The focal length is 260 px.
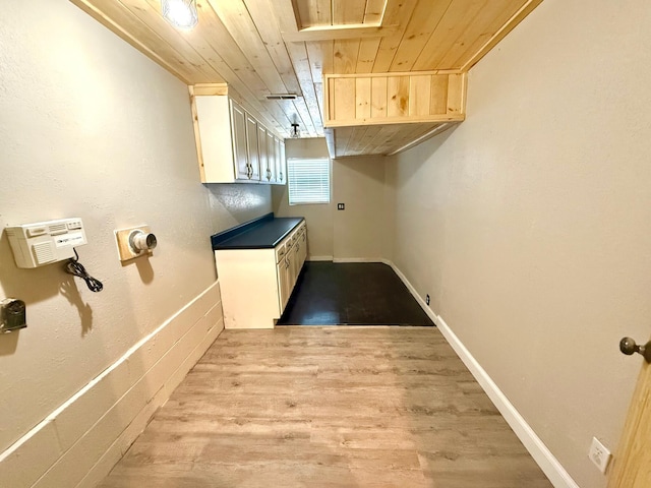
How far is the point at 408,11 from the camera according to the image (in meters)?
1.31

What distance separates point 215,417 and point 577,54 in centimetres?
257

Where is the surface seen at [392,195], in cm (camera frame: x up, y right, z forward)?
(83, 115, 451)

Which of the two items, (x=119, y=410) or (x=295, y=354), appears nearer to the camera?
(x=119, y=410)

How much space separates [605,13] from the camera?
95cm

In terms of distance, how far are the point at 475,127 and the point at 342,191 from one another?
2.96 m

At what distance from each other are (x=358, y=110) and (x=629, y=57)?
1.44 m

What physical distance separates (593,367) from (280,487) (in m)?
1.43

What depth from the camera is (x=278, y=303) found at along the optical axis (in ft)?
8.63

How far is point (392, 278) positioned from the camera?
4.09m

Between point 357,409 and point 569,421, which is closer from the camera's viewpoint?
point 569,421

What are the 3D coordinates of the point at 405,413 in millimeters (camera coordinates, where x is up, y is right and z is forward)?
(-1040, 491, 1608)

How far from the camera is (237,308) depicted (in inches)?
104

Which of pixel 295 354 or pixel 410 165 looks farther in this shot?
pixel 410 165

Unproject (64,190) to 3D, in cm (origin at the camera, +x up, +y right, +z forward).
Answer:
(23, -114, 114)

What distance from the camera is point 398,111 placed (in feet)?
6.61

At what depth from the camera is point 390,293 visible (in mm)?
3498

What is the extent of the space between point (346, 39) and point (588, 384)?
2.06 m

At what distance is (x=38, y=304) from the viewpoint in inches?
40.6

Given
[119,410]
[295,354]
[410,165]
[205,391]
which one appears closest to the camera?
[119,410]

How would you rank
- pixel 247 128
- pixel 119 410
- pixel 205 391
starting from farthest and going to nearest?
pixel 247 128 > pixel 205 391 > pixel 119 410

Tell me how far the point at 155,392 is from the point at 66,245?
3.60 feet

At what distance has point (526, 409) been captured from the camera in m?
1.40
